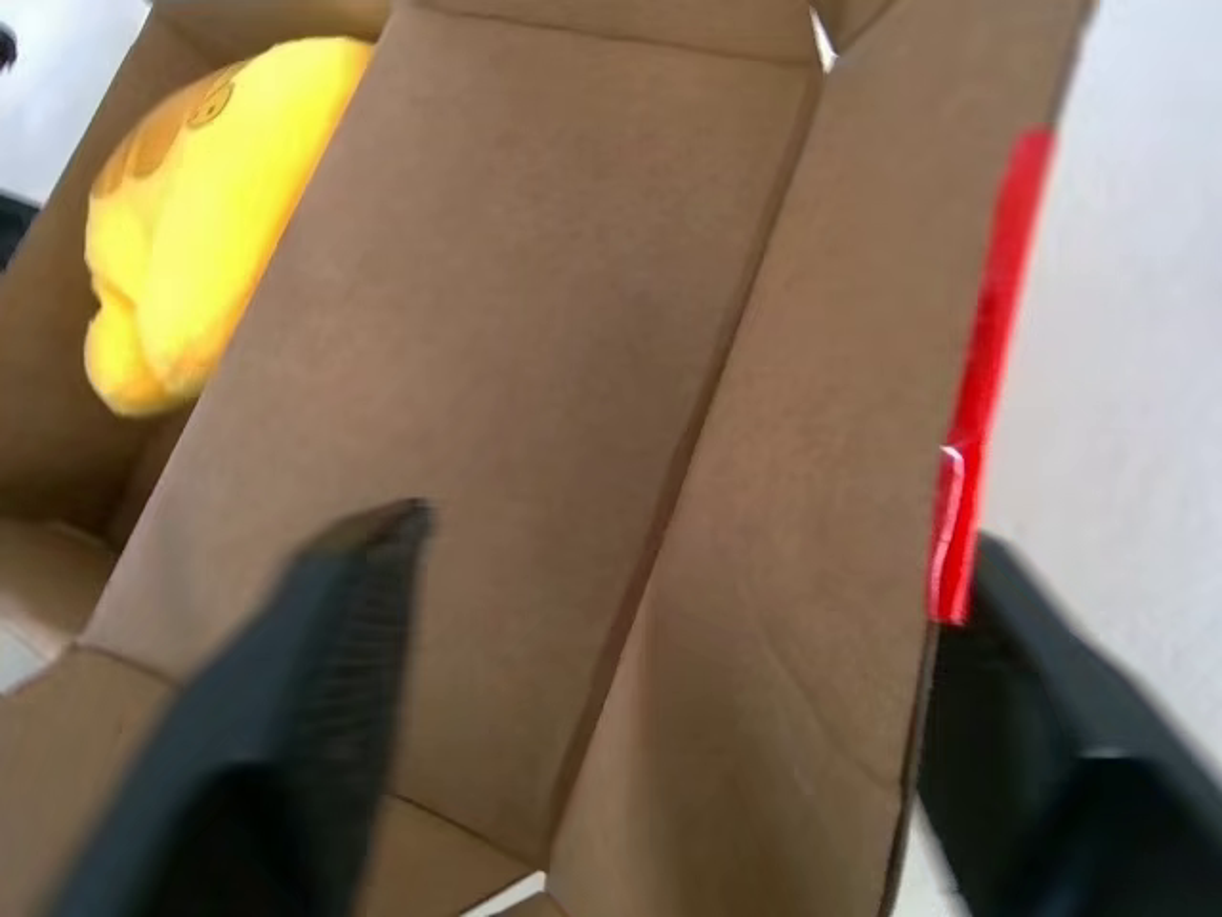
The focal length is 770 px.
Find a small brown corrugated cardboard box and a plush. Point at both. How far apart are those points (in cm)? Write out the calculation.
Small brown corrugated cardboard box: pixel (621, 281), depth ≈ 14.3 cm
Plush: pixel (193, 199), depth ≈ 16.7 cm
Offset across the image ≈ 9.7 cm
Depth offset = 16.7 − 14.3 = 2.4 cm
Straight-line distance = √(offset across the image² + depth offset²) = √(9.7² + 2.4²) = 10.0 cm
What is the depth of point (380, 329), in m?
0.152
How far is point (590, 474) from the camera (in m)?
0.134
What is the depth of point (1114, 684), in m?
0.065
